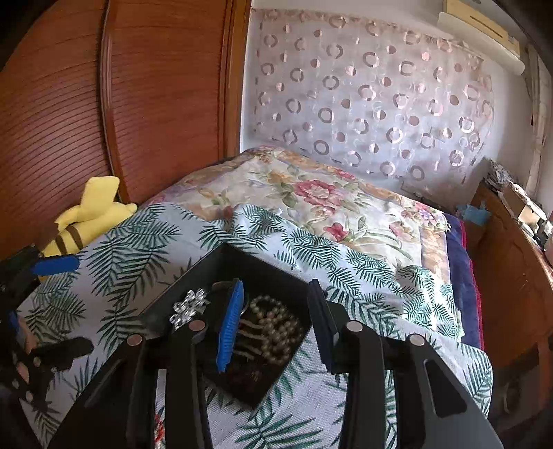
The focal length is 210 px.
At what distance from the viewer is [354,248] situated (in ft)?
2.412

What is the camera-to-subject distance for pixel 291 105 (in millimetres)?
1759

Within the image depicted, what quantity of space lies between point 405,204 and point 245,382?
1.208m

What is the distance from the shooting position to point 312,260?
65.3 cm

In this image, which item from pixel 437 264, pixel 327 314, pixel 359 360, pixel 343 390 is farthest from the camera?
pixel 437 264

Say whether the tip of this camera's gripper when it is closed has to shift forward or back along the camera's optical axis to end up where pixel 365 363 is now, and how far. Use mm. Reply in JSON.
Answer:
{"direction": "back", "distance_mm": 73}

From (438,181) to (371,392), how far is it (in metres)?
2.074

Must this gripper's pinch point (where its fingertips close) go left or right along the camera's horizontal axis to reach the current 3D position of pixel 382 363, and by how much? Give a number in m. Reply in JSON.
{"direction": "right", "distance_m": 0.034}

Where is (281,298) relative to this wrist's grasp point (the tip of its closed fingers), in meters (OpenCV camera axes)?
(0.005, 0.032, 0.086)

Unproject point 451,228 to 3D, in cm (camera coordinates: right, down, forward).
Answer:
(99.9, -2.4, 90.2)

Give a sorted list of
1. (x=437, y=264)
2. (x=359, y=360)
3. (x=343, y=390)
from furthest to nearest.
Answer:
1. (x=437, y=264)
2. (x=343, y=390)
3. (x=359, y=360)

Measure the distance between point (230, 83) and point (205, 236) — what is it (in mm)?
1137

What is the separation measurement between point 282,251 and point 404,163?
1607 millimetres

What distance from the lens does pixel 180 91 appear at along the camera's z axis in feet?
2.547

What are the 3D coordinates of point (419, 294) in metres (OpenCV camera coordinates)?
(0.417, 0.179, 0.499)

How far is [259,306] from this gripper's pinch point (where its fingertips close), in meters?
0.096

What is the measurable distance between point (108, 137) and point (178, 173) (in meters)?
0.476

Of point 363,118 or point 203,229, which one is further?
point 363,118

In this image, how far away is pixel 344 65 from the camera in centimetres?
131.8

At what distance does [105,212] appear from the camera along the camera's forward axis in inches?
19.00

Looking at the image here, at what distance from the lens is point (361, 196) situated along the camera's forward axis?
42.06 inches

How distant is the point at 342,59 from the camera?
1293 millimetres

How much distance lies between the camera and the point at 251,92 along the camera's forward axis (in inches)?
71.78

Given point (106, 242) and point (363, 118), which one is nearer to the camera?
point (106, 242)

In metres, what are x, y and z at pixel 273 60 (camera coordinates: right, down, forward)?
(-0.024, -1.643, 1.533)

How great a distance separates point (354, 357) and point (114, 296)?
287mm

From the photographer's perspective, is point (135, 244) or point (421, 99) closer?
point (135, 244)
